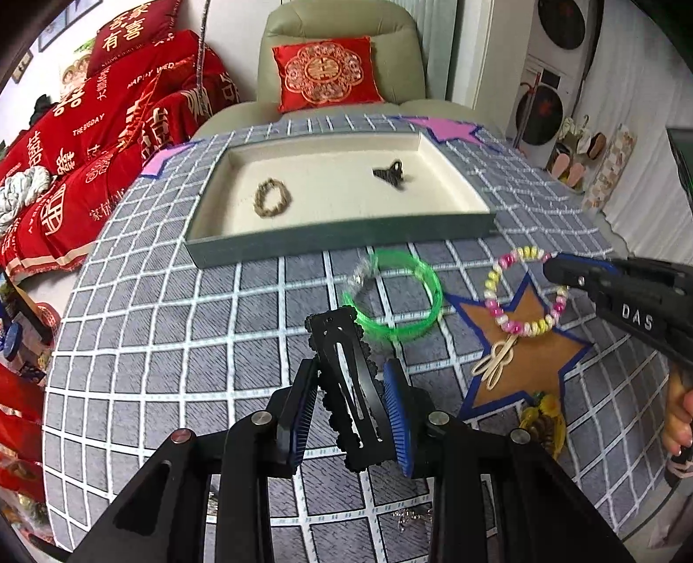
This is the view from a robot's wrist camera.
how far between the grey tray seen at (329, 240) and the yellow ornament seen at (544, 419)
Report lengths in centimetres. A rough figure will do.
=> The distance is about 22 cm.
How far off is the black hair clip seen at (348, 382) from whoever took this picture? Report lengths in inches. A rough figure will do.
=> It's about 5 in away.
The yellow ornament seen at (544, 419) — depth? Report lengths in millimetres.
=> Somewhere near 135 mm.
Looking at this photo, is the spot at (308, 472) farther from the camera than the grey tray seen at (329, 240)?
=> no
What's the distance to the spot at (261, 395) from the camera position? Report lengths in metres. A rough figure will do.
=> 0.16 m.
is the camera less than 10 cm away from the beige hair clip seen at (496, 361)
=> no
